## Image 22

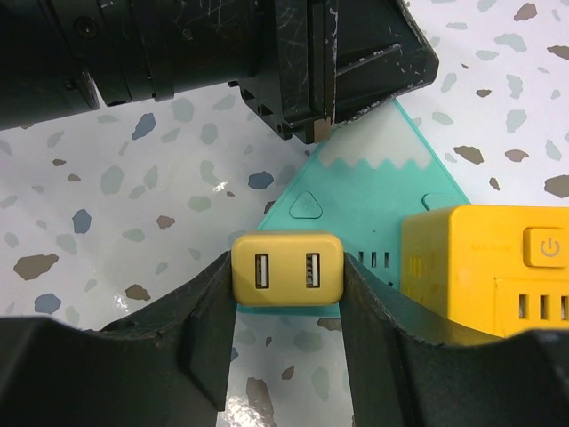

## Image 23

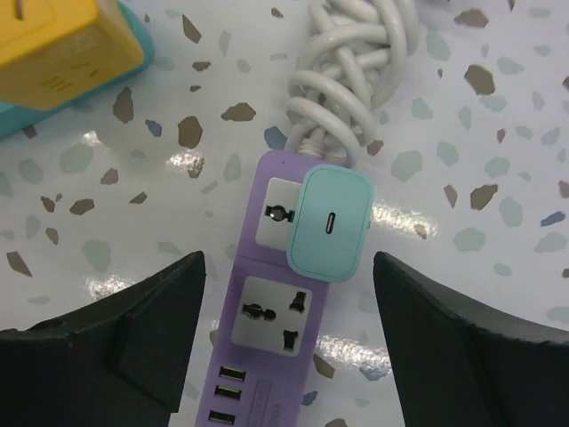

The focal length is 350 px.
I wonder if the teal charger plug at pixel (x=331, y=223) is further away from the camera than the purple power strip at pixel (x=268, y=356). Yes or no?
No

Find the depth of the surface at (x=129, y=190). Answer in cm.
19.8 cm

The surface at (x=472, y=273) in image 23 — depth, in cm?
20.6 cm

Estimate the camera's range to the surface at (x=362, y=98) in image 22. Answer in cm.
15.7 cm

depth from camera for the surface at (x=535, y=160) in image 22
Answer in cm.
21.8 cm

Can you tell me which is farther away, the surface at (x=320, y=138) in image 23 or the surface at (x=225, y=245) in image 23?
The surface at (x=225, y=245) in image 23

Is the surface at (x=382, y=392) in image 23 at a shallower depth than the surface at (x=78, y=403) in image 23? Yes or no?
No

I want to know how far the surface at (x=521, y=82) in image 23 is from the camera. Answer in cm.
21.1 cm

